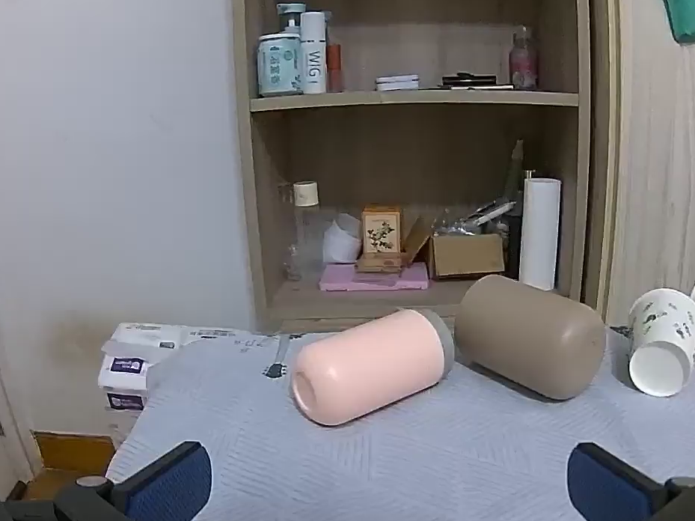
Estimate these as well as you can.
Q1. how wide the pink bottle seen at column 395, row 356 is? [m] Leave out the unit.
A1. 0.059

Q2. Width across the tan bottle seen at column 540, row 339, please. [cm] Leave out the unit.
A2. 7.3

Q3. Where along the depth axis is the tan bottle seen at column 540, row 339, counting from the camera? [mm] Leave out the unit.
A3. 395

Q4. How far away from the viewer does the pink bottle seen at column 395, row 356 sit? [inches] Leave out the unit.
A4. 15.4

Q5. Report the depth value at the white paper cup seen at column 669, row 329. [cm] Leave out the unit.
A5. 40.2

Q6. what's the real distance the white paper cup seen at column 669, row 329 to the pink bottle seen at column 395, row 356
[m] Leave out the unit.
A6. 0.219

